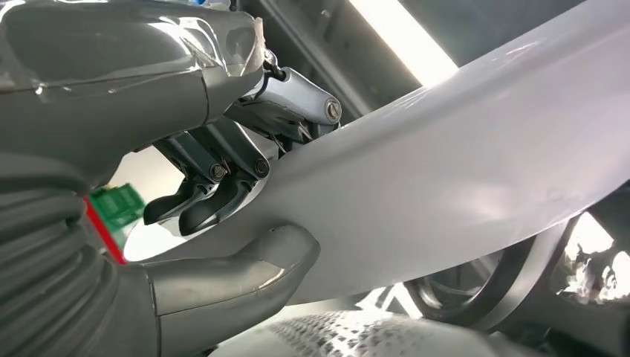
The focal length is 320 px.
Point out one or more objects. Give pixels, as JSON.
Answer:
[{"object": "white panel", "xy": [460, 163]}]

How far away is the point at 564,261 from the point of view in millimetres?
159
